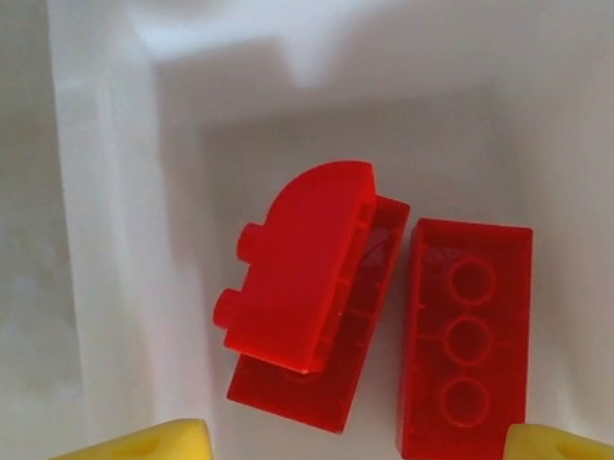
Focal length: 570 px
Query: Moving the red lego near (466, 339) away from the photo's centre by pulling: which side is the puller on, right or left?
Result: Right
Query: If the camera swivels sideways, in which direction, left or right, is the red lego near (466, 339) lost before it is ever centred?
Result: Left
